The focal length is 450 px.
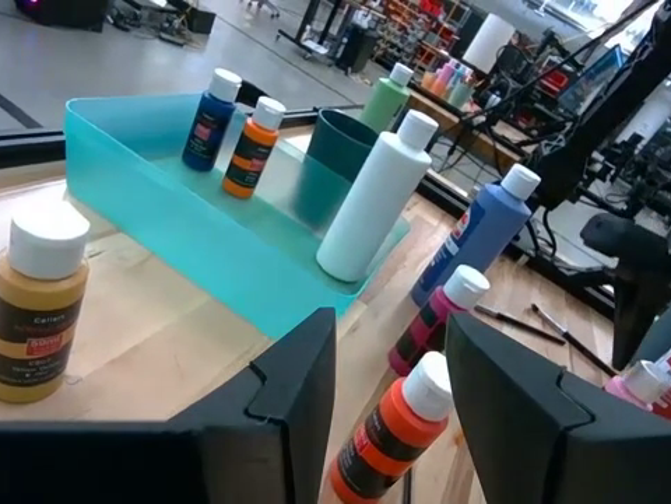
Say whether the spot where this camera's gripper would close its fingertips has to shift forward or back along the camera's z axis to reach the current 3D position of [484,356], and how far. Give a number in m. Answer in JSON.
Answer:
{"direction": "back", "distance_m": 0.031}

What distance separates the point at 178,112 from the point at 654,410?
0.586 m

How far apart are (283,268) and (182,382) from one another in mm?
94

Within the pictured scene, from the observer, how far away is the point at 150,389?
0.257m

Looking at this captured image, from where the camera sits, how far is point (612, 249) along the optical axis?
0.332m

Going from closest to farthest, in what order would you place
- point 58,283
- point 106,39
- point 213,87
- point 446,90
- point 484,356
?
point 484,356, point 58,283, point 213,87, point 446,90, point 106,39

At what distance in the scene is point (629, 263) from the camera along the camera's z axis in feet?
1.082

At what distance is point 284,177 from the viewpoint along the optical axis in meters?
0.516

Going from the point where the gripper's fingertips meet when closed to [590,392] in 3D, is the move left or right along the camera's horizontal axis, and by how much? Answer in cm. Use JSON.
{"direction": "right", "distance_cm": 2.4}

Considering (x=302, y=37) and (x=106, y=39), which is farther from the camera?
(x=302, y=37)

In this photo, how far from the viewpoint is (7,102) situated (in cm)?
198.6

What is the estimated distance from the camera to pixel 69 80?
2403 millimetres

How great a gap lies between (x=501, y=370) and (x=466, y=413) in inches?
0.76

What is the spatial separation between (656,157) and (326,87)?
8.683 ft

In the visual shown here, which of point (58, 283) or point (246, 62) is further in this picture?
point (246, 62)

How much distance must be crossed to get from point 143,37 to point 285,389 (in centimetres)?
399.2

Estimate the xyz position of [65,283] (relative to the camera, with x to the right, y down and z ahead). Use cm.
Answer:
(-11.8, 1.4, 20.0)

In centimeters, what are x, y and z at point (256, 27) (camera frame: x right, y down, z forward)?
(-77.2, -219.9, 445.7)

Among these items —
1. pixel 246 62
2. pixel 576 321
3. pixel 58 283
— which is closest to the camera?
pixel 58 283

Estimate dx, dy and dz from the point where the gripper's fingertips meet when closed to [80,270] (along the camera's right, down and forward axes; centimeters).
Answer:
(-12.9, -1.1, 9.8)

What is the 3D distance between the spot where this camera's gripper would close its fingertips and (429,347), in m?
0.262

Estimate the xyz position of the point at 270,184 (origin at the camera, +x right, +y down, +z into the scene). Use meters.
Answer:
(-0.073, -0.077, 0.517)

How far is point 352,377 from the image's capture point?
1.133ft

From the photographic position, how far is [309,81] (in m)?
4.079

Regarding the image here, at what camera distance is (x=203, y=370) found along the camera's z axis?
0.945 feet

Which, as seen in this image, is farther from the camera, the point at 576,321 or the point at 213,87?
the point at 576,321

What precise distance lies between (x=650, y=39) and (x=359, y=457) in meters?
0.590
